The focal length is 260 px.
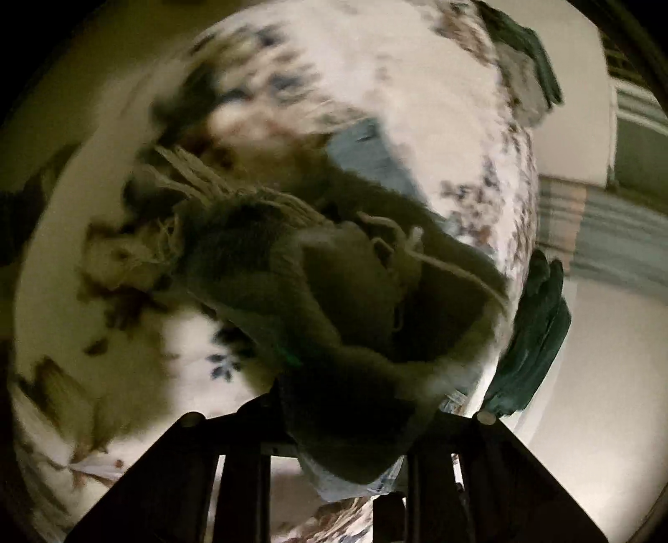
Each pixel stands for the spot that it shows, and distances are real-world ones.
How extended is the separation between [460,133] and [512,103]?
0.386 metres

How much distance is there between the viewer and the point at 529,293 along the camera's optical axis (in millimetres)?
1128

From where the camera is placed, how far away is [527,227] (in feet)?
3.089

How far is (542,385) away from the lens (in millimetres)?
1393

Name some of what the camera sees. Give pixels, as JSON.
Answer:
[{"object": "pants", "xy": [292, 267]}, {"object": "blanket", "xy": [137, 376]}, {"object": "blue denim", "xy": [367, 150]}]

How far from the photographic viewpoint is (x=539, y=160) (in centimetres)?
109.9

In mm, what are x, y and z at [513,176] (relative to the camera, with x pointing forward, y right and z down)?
(625, 570, -343)

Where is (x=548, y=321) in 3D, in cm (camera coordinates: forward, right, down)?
(111.2, 125.8, 22.6)

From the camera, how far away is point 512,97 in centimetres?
42.7

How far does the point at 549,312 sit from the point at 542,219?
2.348 ft

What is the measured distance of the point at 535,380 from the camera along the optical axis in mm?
1221

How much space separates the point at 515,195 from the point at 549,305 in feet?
2.848

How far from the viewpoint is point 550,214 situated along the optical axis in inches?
49.22

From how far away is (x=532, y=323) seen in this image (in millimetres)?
1070

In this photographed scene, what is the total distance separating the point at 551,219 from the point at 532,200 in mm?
589
